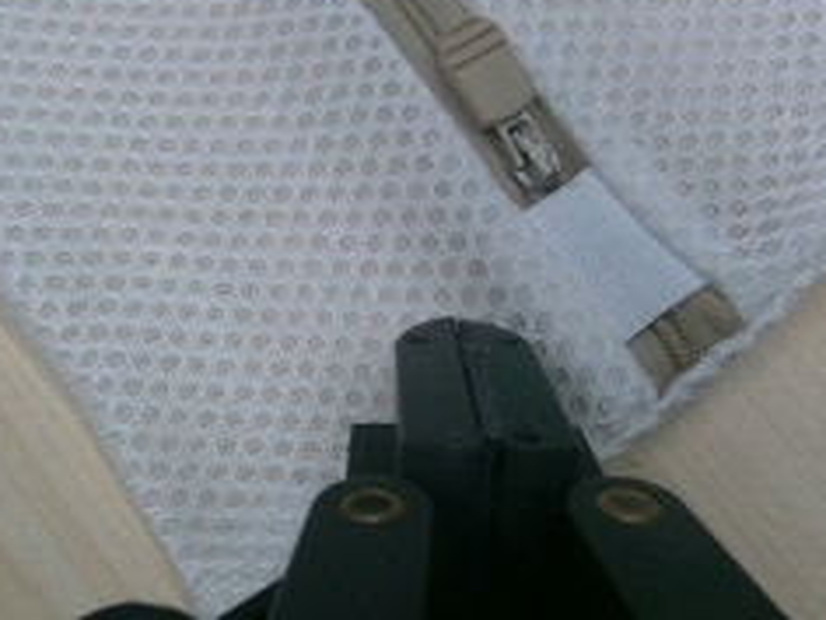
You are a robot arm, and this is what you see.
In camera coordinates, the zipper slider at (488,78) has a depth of 0.120 metres.
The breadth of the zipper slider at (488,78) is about 0.011 metres.
